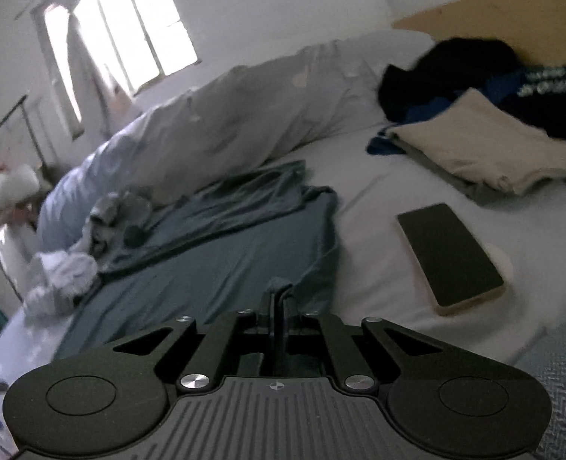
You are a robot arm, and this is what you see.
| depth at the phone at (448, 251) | 9.6 in. |
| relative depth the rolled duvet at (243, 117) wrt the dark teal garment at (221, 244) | 13.0 in. |
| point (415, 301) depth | 8.7 in. |
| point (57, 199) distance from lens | 30.2 in. |
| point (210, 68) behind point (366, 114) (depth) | 17.0 in. |
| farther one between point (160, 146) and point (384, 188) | Point (160, 146). |
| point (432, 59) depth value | 24.2 in. |
